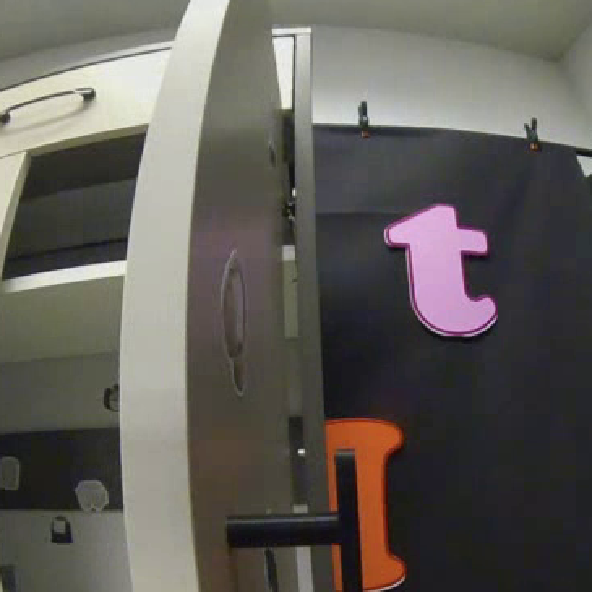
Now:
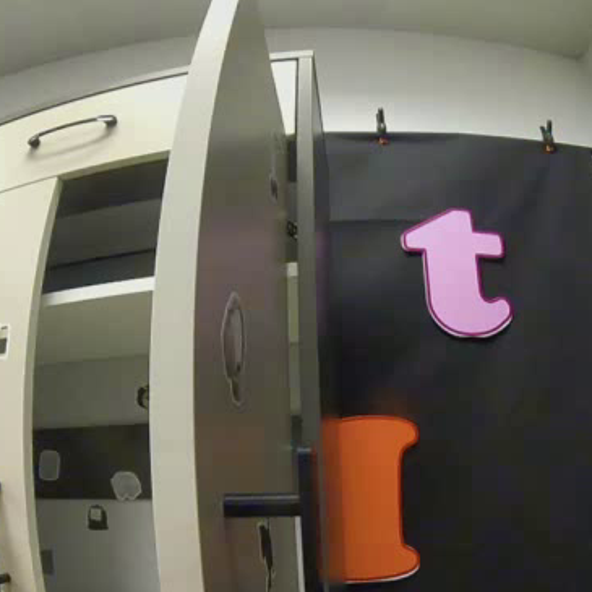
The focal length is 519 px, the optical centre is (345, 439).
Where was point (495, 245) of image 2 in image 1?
[480, 242]
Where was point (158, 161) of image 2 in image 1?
[135, 136]
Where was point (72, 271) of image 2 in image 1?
[30, 262]
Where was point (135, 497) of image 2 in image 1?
[102, 507]
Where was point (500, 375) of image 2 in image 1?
[486, 375]
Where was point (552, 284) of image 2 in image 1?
[537, 283]
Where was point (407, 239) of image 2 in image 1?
[390, 234]
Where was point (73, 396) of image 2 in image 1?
[31, 398]
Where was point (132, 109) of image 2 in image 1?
[111, 82]
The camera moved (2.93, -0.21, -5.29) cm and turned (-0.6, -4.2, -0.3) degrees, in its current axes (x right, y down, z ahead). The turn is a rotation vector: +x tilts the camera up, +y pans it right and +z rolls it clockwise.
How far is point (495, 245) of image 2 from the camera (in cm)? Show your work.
In image 1: (480, 242)
Lens distortion: too large to triangulate
Depth by eye ≈ 94.2 cm
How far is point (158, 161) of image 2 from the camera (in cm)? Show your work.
In image 1: (135, 136)
Lens distortion: too large to triangulate
Depth by eye ≈ 45.7 cm
